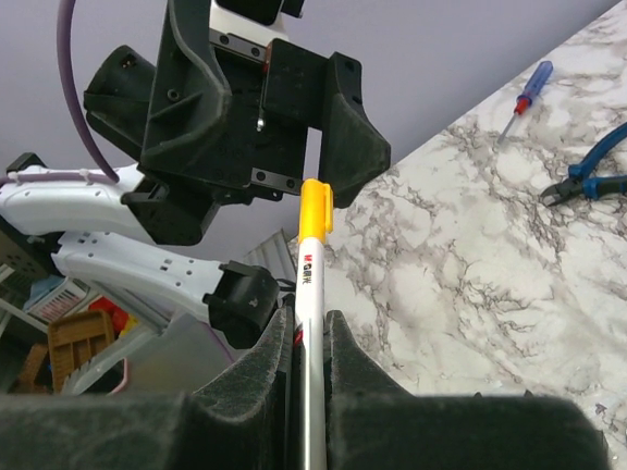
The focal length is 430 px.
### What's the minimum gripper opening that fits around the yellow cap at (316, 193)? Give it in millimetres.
13 mm

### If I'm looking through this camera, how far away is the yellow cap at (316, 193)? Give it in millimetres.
185 mm

